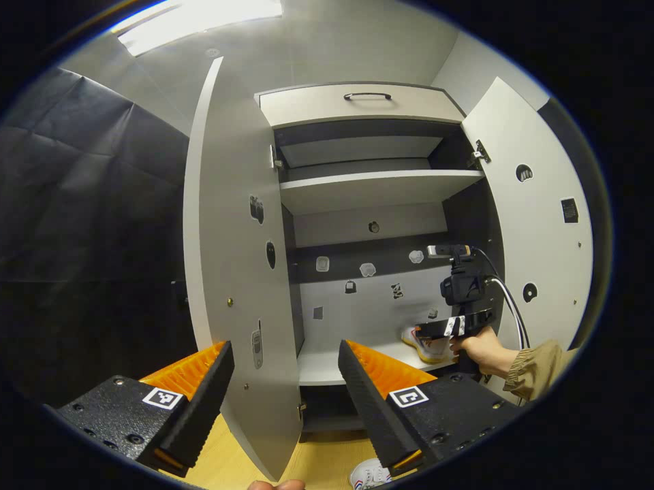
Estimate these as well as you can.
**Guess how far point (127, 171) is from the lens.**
Approx. 51.0 centimeters.

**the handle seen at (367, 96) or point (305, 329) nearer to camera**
The handle seen at (367, 96).

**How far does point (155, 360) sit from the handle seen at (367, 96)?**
Approx. 123.4 centimeters.

